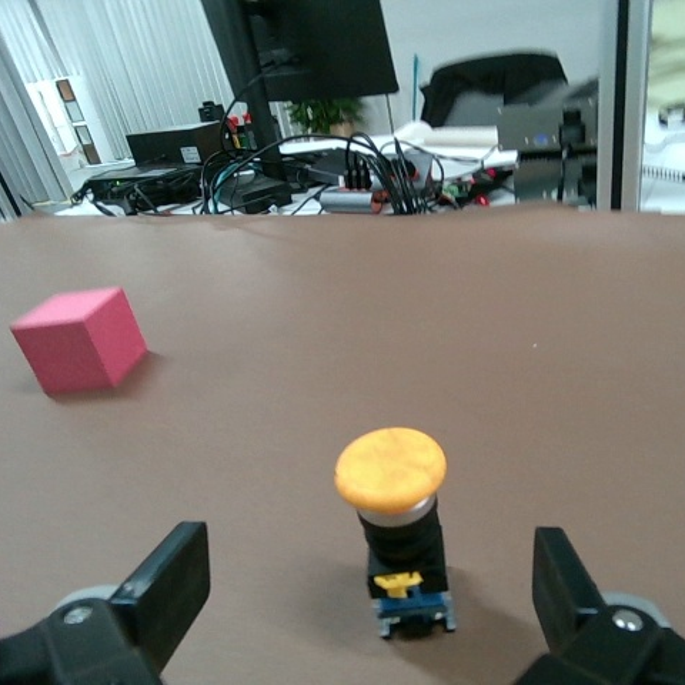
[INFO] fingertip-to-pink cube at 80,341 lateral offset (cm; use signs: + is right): -23
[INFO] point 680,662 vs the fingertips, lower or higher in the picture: lower
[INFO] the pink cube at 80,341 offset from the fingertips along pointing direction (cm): 24
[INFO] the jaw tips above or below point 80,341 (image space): below
